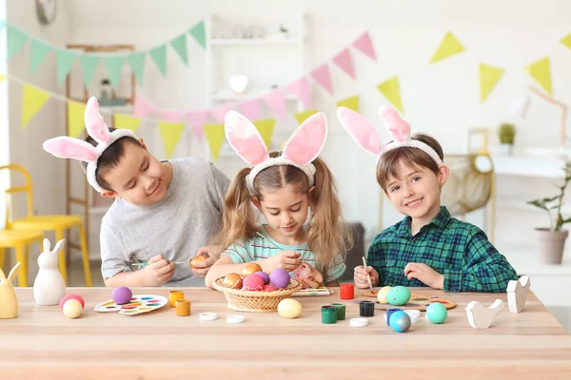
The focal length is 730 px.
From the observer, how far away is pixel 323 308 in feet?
4.71

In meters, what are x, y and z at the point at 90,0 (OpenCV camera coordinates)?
(-1.48, -1.44, 5.57)

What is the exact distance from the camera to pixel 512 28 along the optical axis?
17.7ft

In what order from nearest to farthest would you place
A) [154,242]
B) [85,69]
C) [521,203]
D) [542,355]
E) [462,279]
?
[542,355] → [462,279] → [154,242] → [85,69] → [521,203]

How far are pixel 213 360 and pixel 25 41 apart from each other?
357 centimetres

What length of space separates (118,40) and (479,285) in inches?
175

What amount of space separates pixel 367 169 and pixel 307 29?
113 centimetres

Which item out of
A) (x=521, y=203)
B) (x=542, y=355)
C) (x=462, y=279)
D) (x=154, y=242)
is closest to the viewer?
(x=542, y=355)

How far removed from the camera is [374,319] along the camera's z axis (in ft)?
4.76

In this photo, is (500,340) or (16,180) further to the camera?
(16,180)

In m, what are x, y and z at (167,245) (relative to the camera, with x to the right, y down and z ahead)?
(-0.34, 0.16, 2.12)

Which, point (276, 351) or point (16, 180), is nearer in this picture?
point (276, 351)

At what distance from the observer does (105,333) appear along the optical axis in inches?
53.6

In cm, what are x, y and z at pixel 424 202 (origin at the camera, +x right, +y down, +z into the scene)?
(35, 3, 185)

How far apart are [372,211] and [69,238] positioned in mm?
2349

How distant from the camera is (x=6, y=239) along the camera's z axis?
12.1 ft

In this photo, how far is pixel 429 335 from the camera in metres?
1.33

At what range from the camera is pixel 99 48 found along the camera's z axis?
18.1 feet

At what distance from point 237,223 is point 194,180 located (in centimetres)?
31

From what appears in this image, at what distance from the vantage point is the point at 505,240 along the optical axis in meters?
5.38

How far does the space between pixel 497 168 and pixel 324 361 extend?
3836mm

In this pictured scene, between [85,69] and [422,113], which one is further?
[422,113]

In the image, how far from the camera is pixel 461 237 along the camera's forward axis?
1853mm
